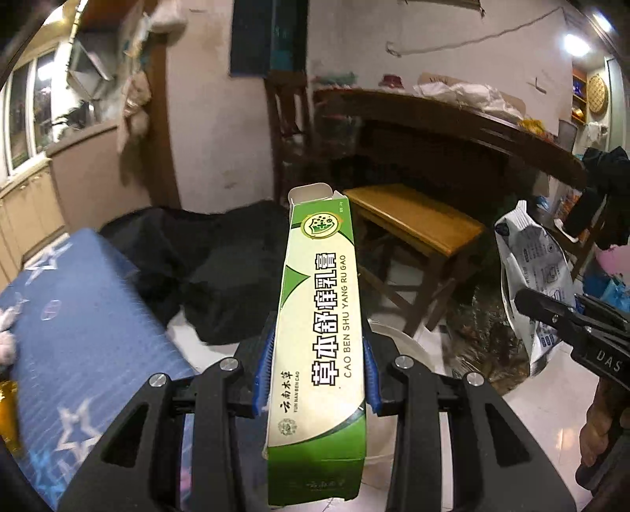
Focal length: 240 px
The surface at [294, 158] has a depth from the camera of 132.8 cm.
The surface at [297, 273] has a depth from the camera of 10.8 cm.
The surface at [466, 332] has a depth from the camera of 64.8 cm.
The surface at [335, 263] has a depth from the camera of 10.8 cm.
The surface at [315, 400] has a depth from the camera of 7.1 cm.
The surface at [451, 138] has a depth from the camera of 53.0 cm.
